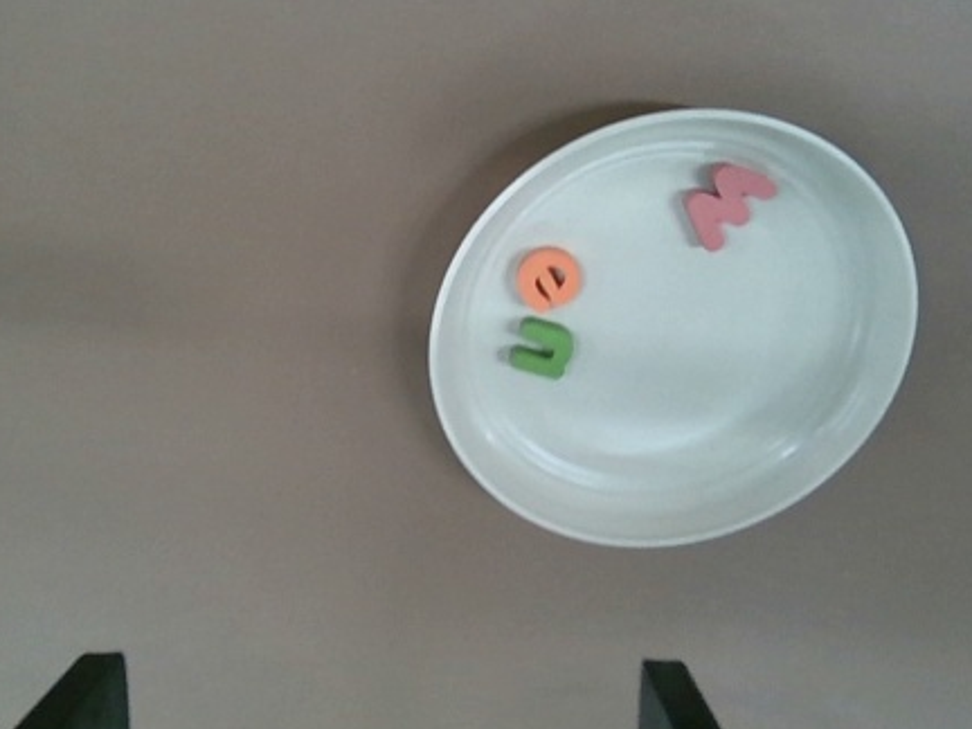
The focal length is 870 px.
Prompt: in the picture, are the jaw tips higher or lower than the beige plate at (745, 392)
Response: lower

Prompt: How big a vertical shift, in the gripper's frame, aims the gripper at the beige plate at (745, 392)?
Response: 19 millimetres up

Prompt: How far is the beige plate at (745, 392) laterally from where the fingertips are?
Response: 146 millimetres right

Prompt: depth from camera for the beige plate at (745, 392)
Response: 389 millimetres

